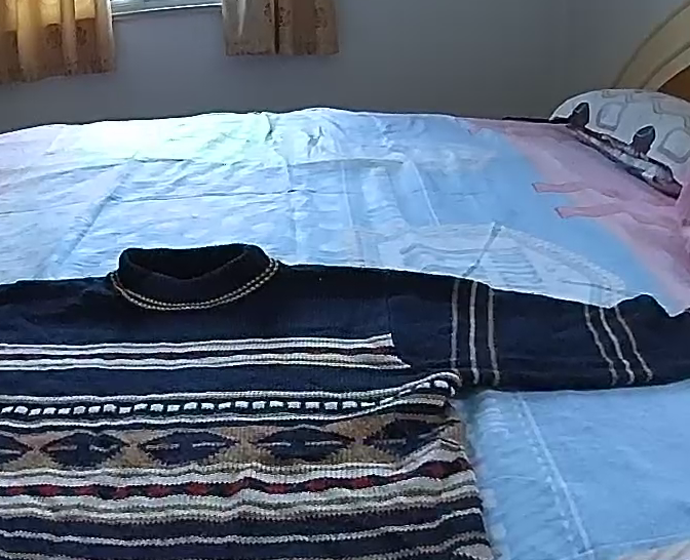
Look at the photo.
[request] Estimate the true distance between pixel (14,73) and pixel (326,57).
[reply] 124 cm
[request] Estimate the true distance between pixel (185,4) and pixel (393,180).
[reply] 168 cm
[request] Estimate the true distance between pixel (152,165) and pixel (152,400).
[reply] 73 cm
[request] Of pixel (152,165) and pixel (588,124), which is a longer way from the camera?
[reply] pixel (588,124)
